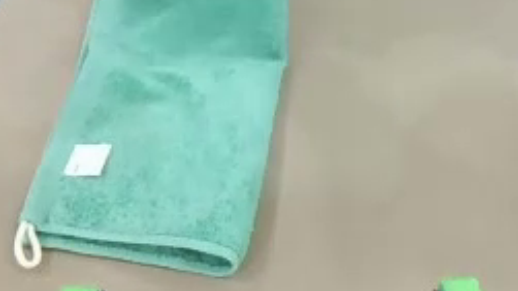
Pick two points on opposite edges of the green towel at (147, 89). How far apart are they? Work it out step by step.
True size ≈ 16.9 cm
Opposite edges: (78, 76), (272, 114)
Size in pixels = √((272 − 78)² + (114 − 76)²) = 198 px
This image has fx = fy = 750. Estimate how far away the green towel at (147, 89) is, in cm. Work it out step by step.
Distance from the camera = focal length × true size ÷ size in pixels = 750 × 16.9 ÷ 198 = 64.0 cm
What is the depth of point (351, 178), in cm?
57.6
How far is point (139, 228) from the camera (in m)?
0.526
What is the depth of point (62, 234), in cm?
51.6
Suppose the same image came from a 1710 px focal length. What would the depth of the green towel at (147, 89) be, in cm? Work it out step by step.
Distance from the camera = focal length × true size ÷ size in pixels = 1710 × 16.9 ÷ 198 = 146.0 cm
